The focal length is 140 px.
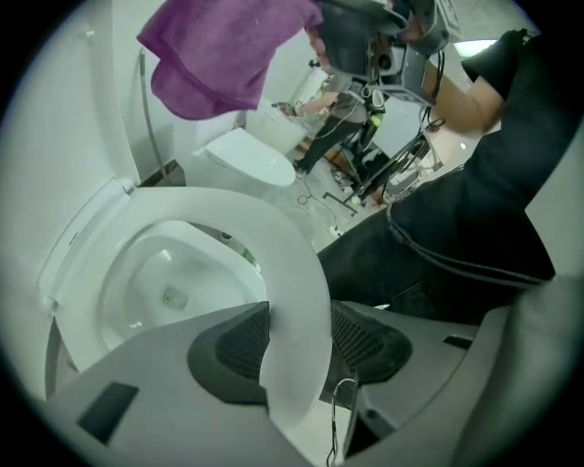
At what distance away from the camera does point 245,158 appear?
0.665m

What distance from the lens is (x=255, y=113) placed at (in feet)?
3.680

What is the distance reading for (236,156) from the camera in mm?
627

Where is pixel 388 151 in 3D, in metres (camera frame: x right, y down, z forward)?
(1.168, -1.043, 1.440)

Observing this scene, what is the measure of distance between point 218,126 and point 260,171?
32.4cm

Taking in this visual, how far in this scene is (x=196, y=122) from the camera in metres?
0.378

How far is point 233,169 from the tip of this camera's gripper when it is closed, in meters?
0.639

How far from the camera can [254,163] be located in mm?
680

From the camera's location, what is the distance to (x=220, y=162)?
1.758 ft

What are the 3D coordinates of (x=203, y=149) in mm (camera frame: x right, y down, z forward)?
(-448, -401, 527)

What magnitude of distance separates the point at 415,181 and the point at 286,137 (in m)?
2.709

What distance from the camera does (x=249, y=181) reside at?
0.589 m

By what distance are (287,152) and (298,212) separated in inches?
28.89

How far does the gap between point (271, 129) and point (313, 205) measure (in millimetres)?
934

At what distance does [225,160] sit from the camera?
56.4cm

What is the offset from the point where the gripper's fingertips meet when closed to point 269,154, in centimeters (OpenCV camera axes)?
(-18.7, -56.5, 71.4)

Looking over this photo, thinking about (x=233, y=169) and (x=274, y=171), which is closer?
(x=233, y=169)

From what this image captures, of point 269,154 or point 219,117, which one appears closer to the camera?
point 219,117

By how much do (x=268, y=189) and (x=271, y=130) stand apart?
102.6 cm

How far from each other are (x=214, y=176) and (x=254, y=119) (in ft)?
3.553

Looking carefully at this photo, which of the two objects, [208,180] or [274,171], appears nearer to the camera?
[208,180]

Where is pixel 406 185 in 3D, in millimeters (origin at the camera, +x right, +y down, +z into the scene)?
(2256, -980, 2344)

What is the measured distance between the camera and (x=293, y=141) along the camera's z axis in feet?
4.373
